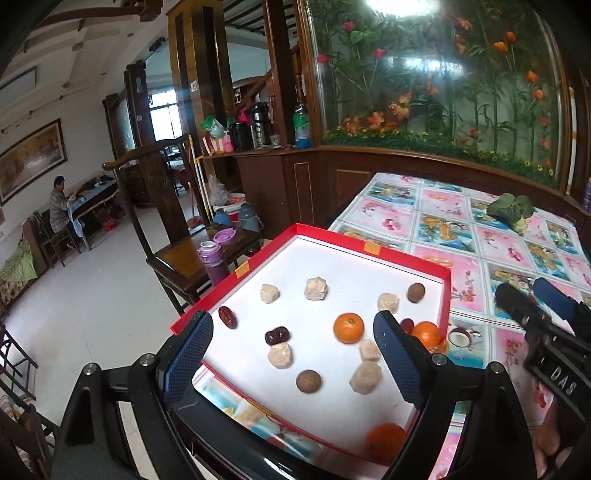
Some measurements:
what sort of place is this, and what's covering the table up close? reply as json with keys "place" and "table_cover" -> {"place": "large indoor room with dark wooden furniture", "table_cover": "colourful patterned tablecloth with floral squares"}
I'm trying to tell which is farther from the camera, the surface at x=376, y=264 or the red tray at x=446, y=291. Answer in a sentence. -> Comparing the surface at x=376, y=264 with the red tray at x=446, y=291, the object at greater depth is the surface at x=376, y=264.
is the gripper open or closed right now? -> the gripper is open, with its two dark fingers spread well apart.
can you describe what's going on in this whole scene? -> a gripper is reaching over a white tray with a red rim that holds orange fruits, brown balls, dark red date-like things and pale chunks, all on a patterned tablecloth. behind it there's a wooden chair, a wood-panelled counter and a big glass panel with plants and flowers on it. off to the left, a person is sitting at a table on a pale floor.
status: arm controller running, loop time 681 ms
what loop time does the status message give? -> the loop time is 681 ms.
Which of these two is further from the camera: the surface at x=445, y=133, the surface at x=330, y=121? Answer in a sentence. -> From the camera's viewpoint, the farther of the surface at x=445, y=133 and the surface at x=330, y=121 is the surface at x=330, y=121.
